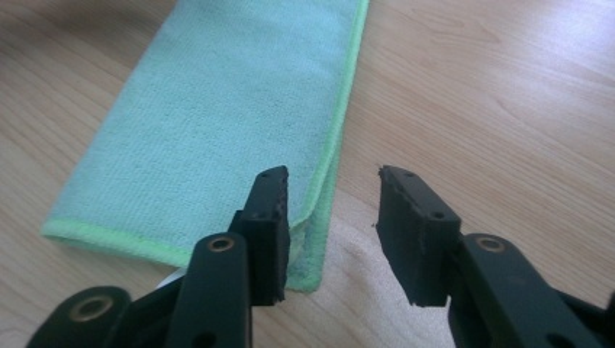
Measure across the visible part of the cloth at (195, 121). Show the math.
Physical size ~ 12.8 cm
Opposite edges: (112, 107), (339, 147)
Size in the image = sqrt((339 - 112)**2 + (147 - 107)**2) = 230 px
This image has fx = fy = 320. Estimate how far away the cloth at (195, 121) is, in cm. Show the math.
Distance from the camera = focal length * physical size / size in the image = 320 * 12.8 / 230 = 17.8 cm
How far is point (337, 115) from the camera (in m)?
0.17
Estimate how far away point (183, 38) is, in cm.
20.1
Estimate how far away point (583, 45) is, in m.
0.20
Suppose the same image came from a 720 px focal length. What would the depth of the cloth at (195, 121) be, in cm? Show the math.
Distance from the camera = focal length * physical size / size in the image = 720 * 12.8 / 230 = 40.1 cm
